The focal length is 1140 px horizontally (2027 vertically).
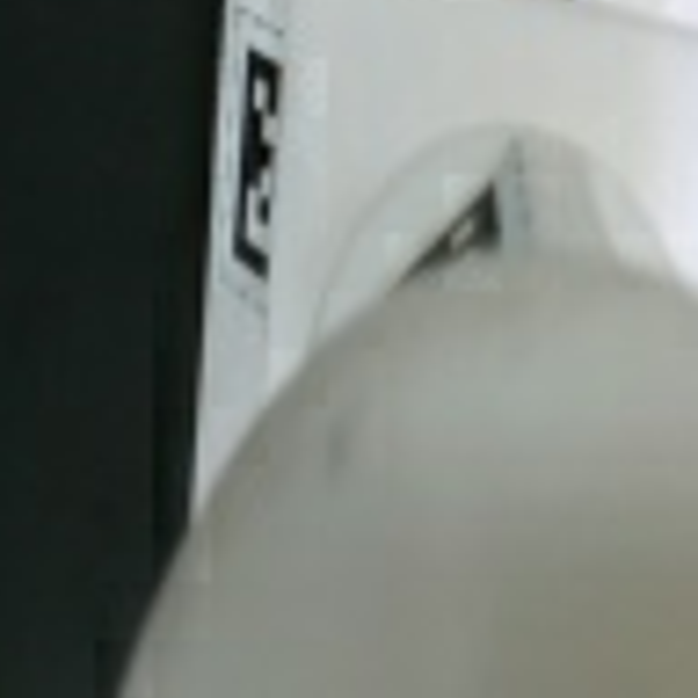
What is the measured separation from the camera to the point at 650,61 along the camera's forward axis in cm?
12.6

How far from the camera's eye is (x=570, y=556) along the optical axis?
64 millimetres

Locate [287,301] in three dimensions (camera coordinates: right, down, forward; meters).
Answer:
(-0.007, -0.003, 0.134)

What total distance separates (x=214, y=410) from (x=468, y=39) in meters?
0.079

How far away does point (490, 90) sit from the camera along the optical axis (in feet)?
0.420

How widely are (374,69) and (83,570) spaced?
0.339 ft

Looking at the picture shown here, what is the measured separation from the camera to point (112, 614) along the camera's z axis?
0.211 m

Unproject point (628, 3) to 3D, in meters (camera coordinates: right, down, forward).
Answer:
(0.042, -0.029, 0.170)

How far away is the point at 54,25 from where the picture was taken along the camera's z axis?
0.193 meters

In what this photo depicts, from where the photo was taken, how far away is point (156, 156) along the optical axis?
196 millimetres

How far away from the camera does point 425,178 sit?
0.419 ft

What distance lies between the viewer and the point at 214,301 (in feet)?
0.625

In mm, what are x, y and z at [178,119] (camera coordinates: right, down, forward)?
(-29, -22, 195)

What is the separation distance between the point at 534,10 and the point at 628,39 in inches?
0.42

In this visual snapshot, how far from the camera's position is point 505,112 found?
0.128 metres
